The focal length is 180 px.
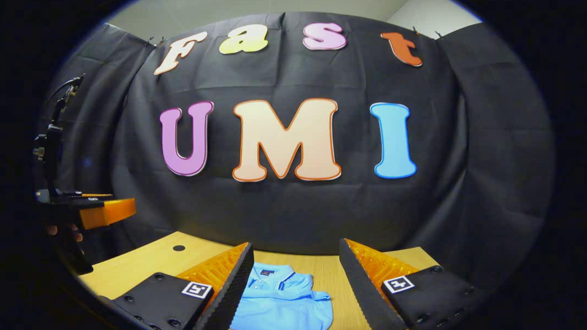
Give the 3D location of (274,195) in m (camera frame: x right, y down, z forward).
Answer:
(-0.061, 0.113, 0.564)

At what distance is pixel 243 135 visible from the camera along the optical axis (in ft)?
1.853

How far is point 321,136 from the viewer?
0.552 metres

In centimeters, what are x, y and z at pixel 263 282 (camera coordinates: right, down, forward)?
(-8.4, 37.4, 38.1)

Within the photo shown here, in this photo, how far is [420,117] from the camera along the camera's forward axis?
0.535 meters

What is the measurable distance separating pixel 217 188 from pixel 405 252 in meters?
0.750

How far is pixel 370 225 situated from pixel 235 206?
0.481 meters

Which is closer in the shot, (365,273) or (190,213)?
(365,273)

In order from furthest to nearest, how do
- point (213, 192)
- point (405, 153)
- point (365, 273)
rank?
point (213, 192) → point (405, 153) → point (365, 273)

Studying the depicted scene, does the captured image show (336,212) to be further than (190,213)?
No

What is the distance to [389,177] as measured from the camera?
528 millimetres

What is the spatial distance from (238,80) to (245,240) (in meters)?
0.698

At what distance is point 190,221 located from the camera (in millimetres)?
613

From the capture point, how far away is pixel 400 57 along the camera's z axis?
1.857ft

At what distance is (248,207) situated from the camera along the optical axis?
0.576 metres

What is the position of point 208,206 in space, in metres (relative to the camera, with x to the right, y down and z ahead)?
(-0.323, 0.179, 0.594)

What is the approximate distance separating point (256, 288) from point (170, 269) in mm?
289

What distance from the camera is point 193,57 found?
58.3cm

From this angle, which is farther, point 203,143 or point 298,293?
point 203,143

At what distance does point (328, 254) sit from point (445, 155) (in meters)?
0.647

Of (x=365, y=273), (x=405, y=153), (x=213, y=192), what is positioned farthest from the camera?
(x=213, y=192)

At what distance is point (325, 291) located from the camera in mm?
344

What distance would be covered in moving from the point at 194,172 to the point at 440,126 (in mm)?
1012
